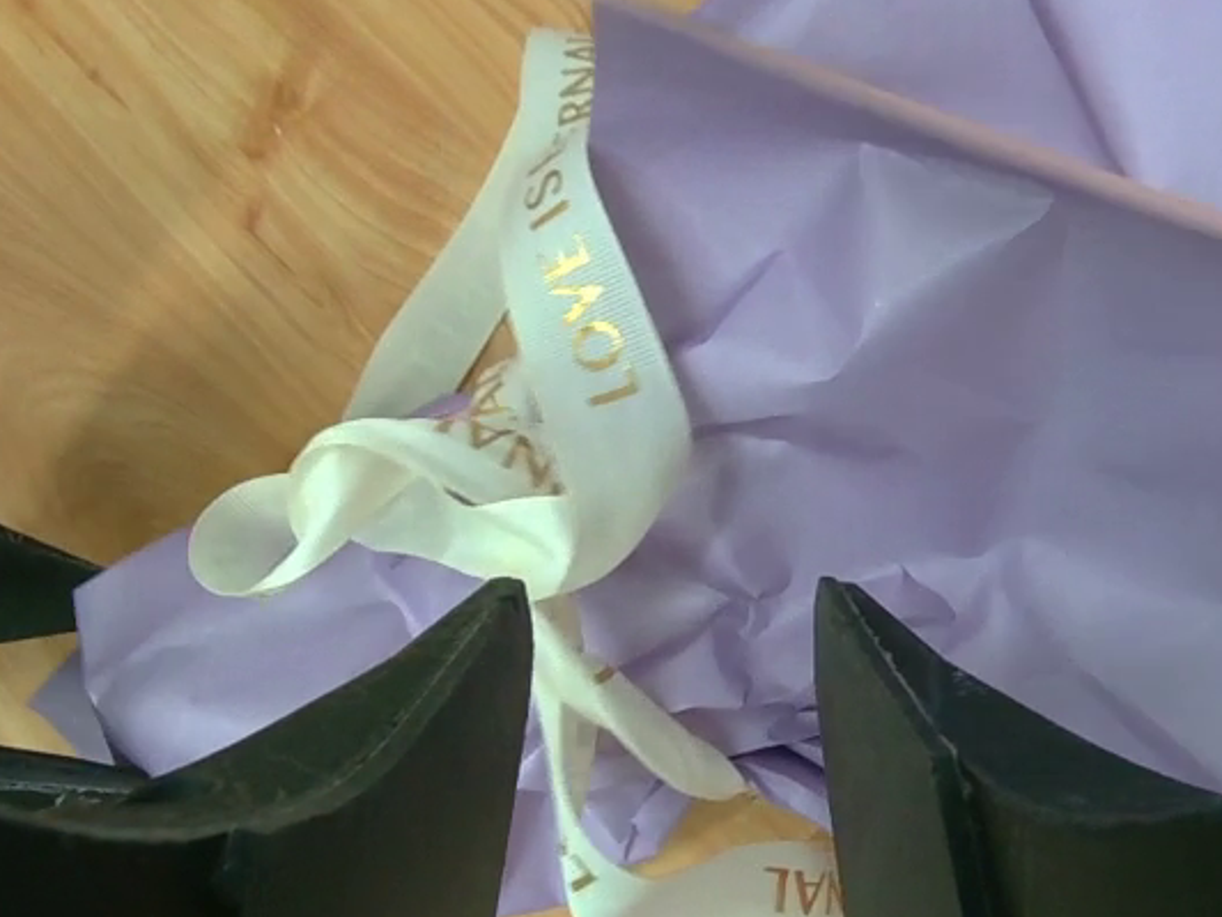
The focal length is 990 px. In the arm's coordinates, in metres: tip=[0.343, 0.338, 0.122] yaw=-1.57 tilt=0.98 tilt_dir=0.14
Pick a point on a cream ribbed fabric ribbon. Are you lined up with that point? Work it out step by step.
Cream ribbed fabric ribbon: at (515, 486)
Going straight down, the gripper lands at: (690, 603)
Offset right in the picture ≈ -0.029 m
Offset up in the picture ≈ 0.022 m
Picture right, in the arm's axes = (cos(yaw), sin(yaw)) = (cos(-1.57), sin(-1.57)) = (0.001, -1.000)
Picture up, in the arm's axes = (-sin(yaw), cos(yaw)) = (1.000, 0.001)
Move = offset right × picture right + offset up × picture up = -0.029 × (0.001, -1.000) + 0.022 × (1.000, 0.001) = (0.022, 0.029) m
Goal = tip + move = (0.343, 0.338) + (0.022, 0.029) = (0.365, 0.367) m
Distance to move = √(0.022² + 0.029²) = 0.036 m
Lined up (within 0.02 m)? 0.036 ≥ 0.02, so no
